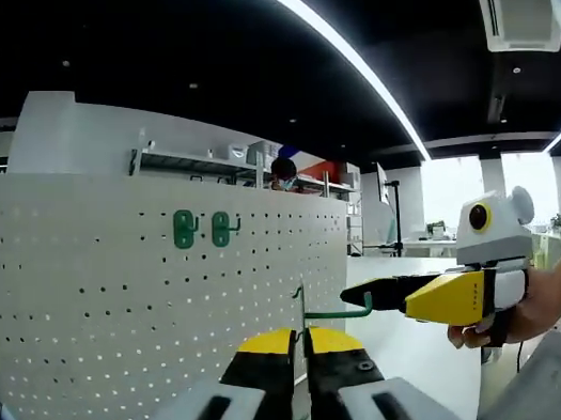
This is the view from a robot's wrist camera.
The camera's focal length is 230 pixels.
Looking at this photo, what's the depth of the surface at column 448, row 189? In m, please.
4.23
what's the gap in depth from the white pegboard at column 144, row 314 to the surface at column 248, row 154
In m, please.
2.73
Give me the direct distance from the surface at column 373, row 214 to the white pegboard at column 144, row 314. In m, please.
5.26
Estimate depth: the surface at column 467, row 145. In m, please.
3.76
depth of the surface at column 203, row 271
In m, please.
0.26
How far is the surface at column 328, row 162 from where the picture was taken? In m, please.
4.71
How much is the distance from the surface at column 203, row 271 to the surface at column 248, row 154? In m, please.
2.81
